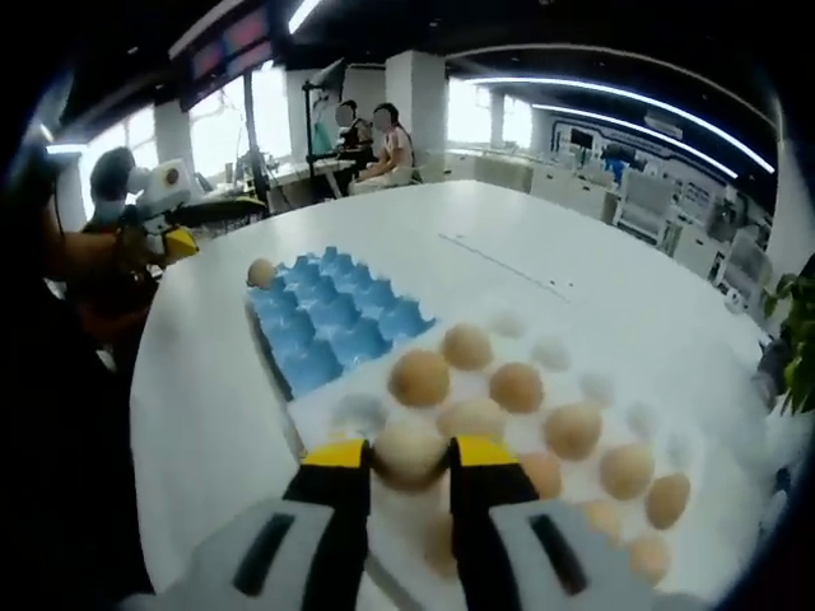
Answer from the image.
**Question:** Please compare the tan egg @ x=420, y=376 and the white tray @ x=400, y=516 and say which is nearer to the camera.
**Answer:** white tray

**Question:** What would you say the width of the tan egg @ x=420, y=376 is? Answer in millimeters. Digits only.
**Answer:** 40

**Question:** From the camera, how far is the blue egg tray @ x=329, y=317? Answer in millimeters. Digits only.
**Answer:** 258

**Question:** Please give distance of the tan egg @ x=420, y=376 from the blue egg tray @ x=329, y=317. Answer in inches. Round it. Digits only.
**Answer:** 5

